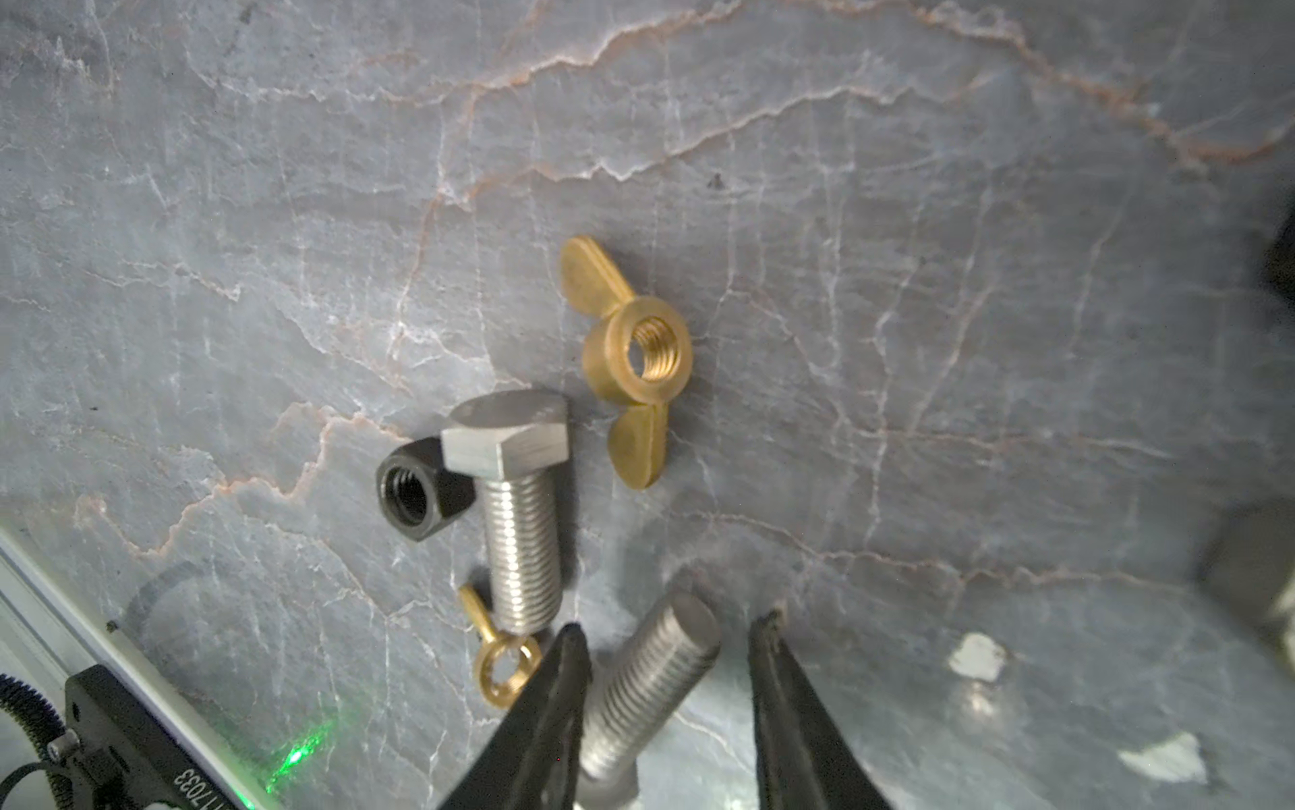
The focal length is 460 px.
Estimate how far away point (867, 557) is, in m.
0.09
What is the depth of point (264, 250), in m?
0.14
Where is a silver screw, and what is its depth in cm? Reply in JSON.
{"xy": [668, 653], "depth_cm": 8.9}
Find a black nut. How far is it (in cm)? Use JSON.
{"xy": [425, 496], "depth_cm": 12.1}
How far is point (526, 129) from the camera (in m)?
0.10
